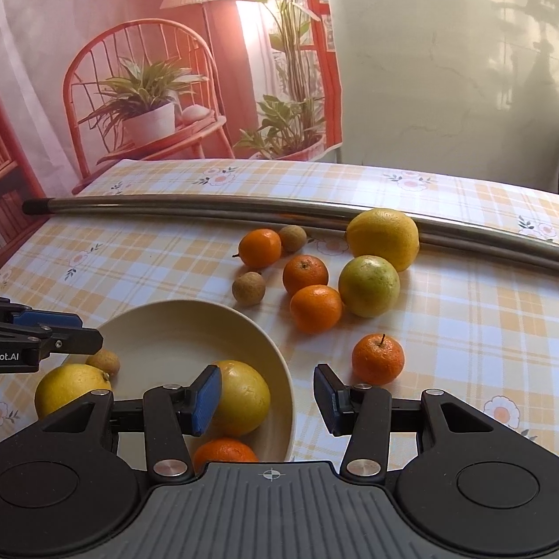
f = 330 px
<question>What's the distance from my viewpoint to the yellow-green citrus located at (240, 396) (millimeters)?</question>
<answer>180 millimeters</answer>
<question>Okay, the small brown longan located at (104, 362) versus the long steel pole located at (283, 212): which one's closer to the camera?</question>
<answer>The small brown longan</answer>
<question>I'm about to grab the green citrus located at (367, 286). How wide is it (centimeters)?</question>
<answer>4.7 centimeters</answer>
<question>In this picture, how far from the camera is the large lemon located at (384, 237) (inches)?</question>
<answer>9.8 inches</answer>
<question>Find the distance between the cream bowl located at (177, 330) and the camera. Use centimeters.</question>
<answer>26.1 centimeters</answer>
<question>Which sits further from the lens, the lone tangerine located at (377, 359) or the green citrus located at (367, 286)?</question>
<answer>The green citrus</answer>
